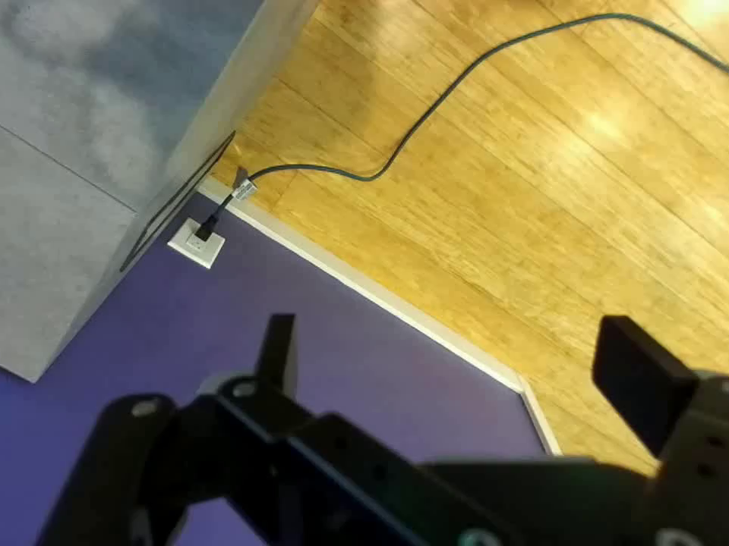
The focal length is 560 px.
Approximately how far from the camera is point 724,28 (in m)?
1.296

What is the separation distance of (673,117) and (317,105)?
850 mm

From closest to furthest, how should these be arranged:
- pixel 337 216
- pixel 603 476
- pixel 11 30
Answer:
pixel 603 476 < pixel 11 30 < pixel 337 216

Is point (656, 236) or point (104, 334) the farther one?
point (656, 236)

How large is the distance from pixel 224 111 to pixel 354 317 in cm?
63.9

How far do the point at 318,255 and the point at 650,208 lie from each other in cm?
86.3

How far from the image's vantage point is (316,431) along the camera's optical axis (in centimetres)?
9.4

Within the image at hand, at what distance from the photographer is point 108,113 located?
43.9 centimetres

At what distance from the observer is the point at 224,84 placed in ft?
1.609

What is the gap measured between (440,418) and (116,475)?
1.021m

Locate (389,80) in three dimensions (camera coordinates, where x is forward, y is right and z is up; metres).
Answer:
(1.275, 0.057, 0.439)

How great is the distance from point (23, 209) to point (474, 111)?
41.93 inches

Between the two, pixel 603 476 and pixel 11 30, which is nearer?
pixel 603 476

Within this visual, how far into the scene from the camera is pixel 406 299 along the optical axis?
58.82 inches

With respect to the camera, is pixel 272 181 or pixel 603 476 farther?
pixel 272 181

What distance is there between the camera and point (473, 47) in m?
1.256

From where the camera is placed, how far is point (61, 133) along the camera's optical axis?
44.3 centimetres

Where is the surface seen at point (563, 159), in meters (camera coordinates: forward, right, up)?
(1.391, 0.488, 0.279)

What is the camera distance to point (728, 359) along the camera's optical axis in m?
1.663

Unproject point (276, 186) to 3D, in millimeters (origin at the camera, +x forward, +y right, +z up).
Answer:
(1369, -218, 215)

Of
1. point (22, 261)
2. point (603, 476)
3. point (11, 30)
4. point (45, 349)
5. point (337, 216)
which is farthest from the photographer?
point (337, 216)

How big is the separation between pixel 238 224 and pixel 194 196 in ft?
0.366

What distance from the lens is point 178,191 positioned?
29.63 inches
